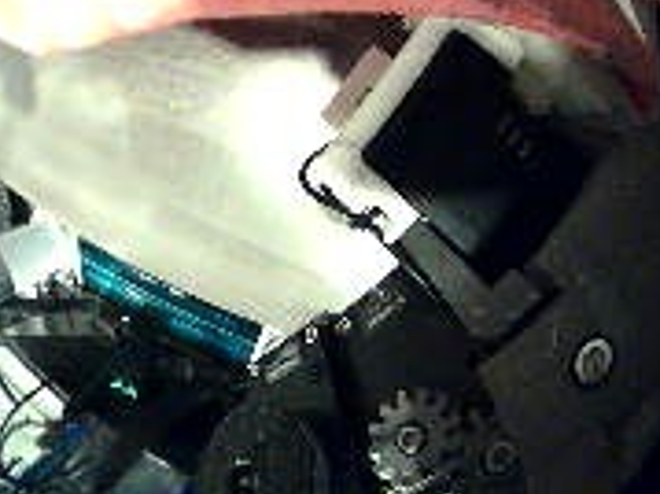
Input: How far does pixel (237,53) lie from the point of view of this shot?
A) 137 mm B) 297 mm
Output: A
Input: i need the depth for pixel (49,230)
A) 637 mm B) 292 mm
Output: B
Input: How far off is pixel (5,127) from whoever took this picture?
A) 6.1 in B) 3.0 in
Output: A
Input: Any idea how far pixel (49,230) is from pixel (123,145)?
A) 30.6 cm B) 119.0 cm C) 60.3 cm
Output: A
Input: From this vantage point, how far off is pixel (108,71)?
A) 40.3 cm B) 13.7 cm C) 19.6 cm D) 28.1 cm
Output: B
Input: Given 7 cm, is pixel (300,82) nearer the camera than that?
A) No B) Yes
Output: A
